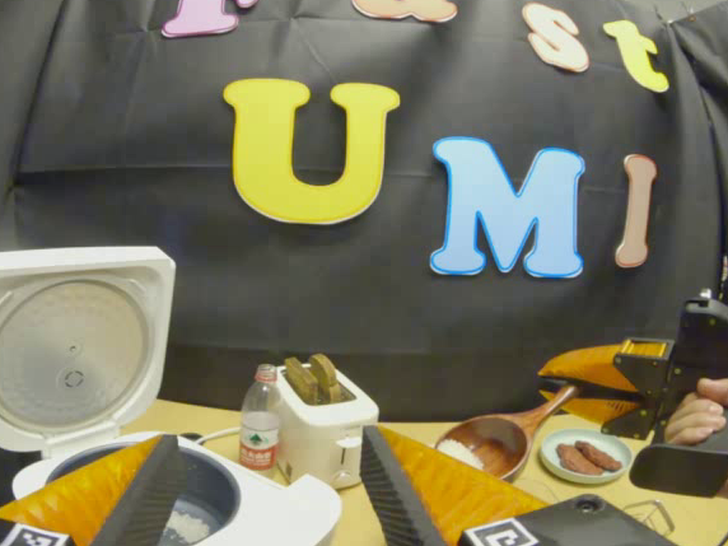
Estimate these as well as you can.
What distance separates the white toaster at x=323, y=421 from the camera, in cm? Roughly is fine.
56 centimetres
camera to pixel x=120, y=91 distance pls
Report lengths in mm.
681 millimetres
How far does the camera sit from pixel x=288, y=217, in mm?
782 millimetres
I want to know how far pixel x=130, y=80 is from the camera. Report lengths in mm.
682 millimetres
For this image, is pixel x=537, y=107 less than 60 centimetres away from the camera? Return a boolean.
false
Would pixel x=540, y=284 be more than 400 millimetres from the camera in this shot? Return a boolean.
true
